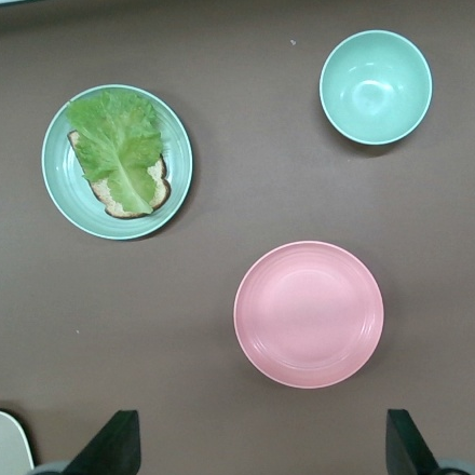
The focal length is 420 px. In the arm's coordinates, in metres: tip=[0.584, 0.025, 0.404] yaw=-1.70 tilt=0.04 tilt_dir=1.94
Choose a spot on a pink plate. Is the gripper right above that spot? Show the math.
Pink plate: at (309, 314)
Where the gripper would land: (293, 274)
Gap right in the image ≈ 0.020 m
Gap up in the image ≈ -0.056 m
Image right, in the arm's axes = (cos(yaw), sin(yaw)) = (cos(-1.70), sin(-1.70)) = (-0.129, -0.992)
Image up, in the arm's axes = (-sin(yaw), cos(yaw)) = (0.992, -0.129)
Move = gap right · image right + gap up · image up = 0.020 · (-0.129, -0.992) + (-0.056) · (0.992, -0.129) = (-0.058, -0.013) m
Target = tip + move = (0.584, 0.025) + (-0.058, -0.013) = (0.526, 0.012) m
Length of the move = √((-0.058)² + (-0.013)²) = 0.059 m
Lined up (within 0.02 m)? 0.059 ≥ 0.02, so no
